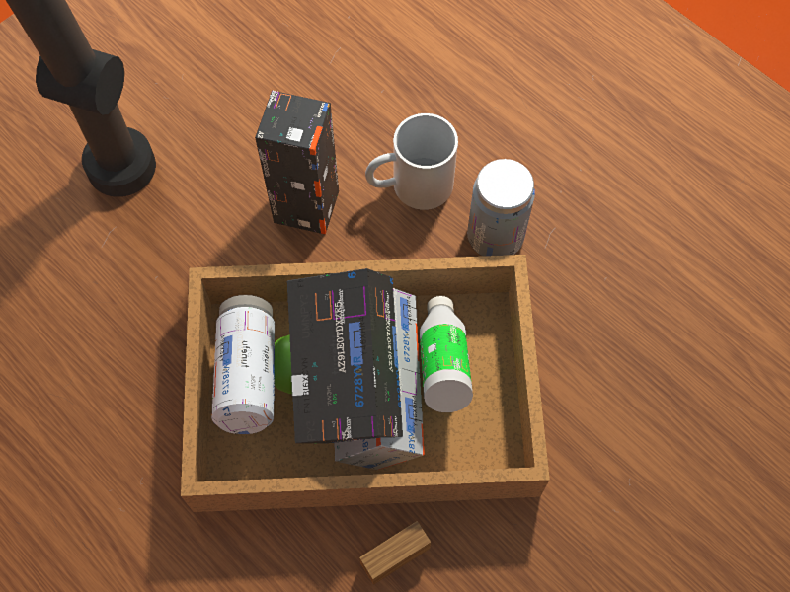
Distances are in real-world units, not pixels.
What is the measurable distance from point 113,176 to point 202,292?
21.2 centimetres

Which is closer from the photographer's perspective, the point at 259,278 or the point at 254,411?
the point at 254,411

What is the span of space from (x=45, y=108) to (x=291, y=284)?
1.588 feet

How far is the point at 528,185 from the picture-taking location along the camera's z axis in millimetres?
1178

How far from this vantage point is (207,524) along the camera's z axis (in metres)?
1.152

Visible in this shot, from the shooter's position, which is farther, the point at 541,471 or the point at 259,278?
the point at 259,278

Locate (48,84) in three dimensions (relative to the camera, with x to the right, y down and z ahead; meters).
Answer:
(-0.370, -0.227, 1.135)

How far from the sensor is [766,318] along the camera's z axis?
1.251m

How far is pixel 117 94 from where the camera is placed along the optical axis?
1174mm

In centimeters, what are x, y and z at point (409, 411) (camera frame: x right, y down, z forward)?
(1.5, 12.4, 113.2)

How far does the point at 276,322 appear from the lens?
1246mm

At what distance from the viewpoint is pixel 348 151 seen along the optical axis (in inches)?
52.93

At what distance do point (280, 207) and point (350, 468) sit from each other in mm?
319

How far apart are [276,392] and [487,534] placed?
0.933 feet

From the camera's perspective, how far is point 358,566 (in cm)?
113.3

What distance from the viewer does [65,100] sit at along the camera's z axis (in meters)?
1.145

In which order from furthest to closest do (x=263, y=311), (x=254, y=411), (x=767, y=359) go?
(x=767, y=359), (x=263, y=311), (x=254, y=411)
